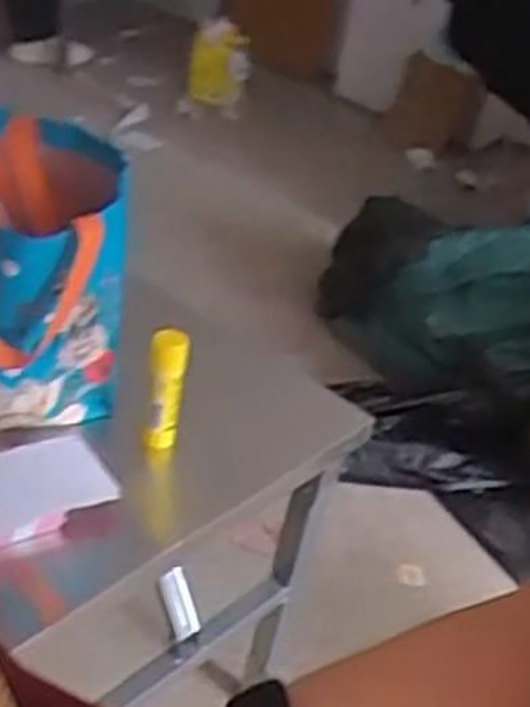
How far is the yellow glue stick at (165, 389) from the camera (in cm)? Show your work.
Opposite edges: (171, 327), (164, 450)
Real size: about 11.4 cm
Apparent size = sqrt((171 - 164)^2 + (450 - 327)^2) = 123 px
Focal length: about 1020 px
Depth = focal length * real size / apparent size = 1020 * 11.4 / 123 = 94.5 cm
